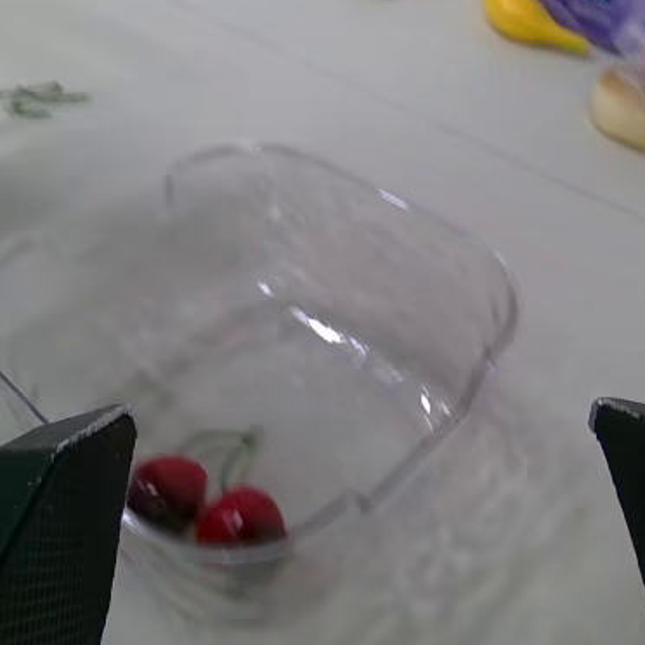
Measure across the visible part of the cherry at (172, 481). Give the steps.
True size ≈ 2.4 cm
Edge pixels: (152, 521), (185, 456)
Apparent size = sqrt((185 - 152)^2 + (521 - 456)^2) = 73 px
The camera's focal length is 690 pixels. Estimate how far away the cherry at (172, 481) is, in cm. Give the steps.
Distance = focal length * true size / apparent size = 690 * 2.4 / 73 = 22.7 cm
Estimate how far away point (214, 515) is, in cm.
21.3
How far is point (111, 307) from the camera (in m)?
0.317
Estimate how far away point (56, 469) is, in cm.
7.2
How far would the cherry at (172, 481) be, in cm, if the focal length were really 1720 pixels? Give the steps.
Distance = focal length * true size / apparent size = 1720 * 2.4 / 73 = 56.5 cm
